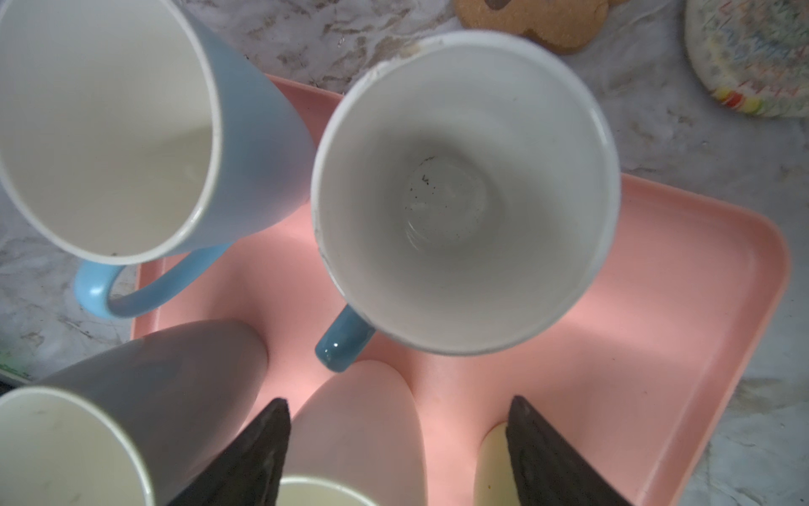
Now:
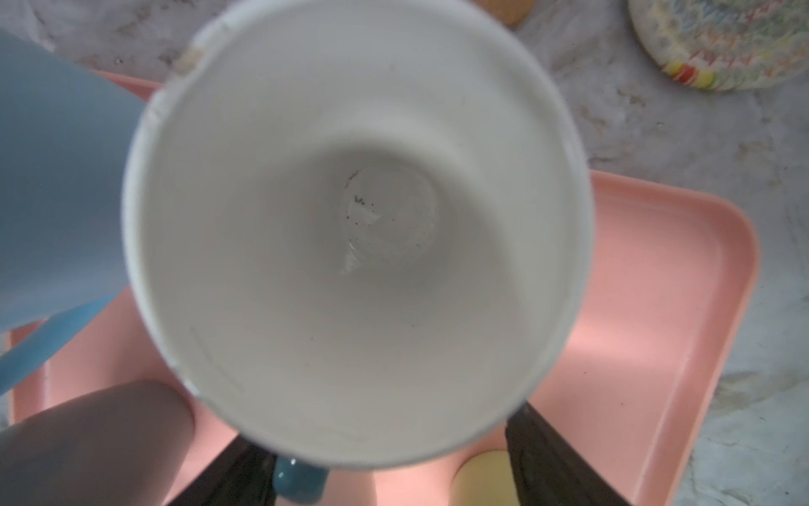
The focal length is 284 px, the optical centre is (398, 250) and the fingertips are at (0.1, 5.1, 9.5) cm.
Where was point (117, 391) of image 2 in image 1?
[210, 323]
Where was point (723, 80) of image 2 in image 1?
[768, 107]
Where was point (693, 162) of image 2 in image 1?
[734, 179]
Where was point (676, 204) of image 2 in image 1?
[714, 215]
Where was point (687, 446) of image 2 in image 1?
[704, 438]
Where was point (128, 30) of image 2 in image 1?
[256, 34]
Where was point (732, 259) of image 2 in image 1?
[763, 272]
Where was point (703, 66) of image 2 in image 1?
[750, 94]
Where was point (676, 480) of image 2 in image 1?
[690, 469]
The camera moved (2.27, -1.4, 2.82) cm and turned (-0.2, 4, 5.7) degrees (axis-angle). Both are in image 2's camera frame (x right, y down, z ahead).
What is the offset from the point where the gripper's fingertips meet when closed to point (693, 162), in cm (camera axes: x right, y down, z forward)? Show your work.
In image 1: (734, 179)
Lens distortion: small
Without the rotation = (734, 179) rotated by (0.2, -4, -5.7) degrees = (682, 153)
Disparity in x = 682 - 693 = -11 px
Pixels from centre = 682 - 398 = 284 px
Depth = (focal length * move right - pixels from centre * move ahead) / disparity = (284 * 2.27 - 284 * 2.82) / (-11) = (644.68 - 800.88) / (-11) = -156.2 / (-11) = 14.2 cm
Right of the camera ~ 14.8 cm
Down from the camera ~ -4.1 cm
From the fingertips = (right, down, depth) - fingertips = (14.8, -4.1, 14.2) - (0.1, 5.1, 9.5) = (14.7, -9.2, 4.7) cm
Would the fingertips close on that exact spot? no
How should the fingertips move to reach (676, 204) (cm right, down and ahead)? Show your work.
In image 1: (714, 215)
Lens distortion: small
Without the rotation = (714, 215) rotated by (0.2, -4, -5.7) degrees = (668, 188)
Disparity in y = 188 - 204 = -16 px
Pixels from centre = 188 - 250 = -62 px
Depth = (focal length * move down - pixels from centre * move ahead) / disparity = (284 * (-1.4) - (-62) * 2.82) / (-16) = (-397.6 - (-174.84)) / (-16) = -222.76 / (-16) = 13.9 cm
Right of the camera ~ 13.6 cm
Down from the camera ~ -2.1 cm
From the fingertips = (right, down, depth) - fingertips = (13.6, -2.1, 13.9) - (0.1, 5.1, 9.5) = (13.5, -7.2, 4.4) cm
Would the fingertips close on that exact spot? no
